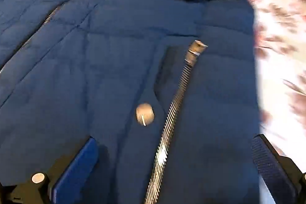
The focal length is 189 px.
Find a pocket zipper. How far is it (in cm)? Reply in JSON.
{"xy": [171, 122], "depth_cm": 13.5}
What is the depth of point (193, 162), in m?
0.120
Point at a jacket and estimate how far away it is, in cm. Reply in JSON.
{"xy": [87, 54], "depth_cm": 16.2}
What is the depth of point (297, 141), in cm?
15.3
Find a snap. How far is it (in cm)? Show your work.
Position in the image: (145, 115)
Opposite edges: (141, 104), (148, 125)
Span in the image = √((148 − 141)² + (125 − 104)²) = 22 px
Physical span ≈ 1.7 cm
Depth = focal length × physical span / span in the image = 189 × 1.7 / 22 = 14.6 cm
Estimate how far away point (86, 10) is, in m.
0.200
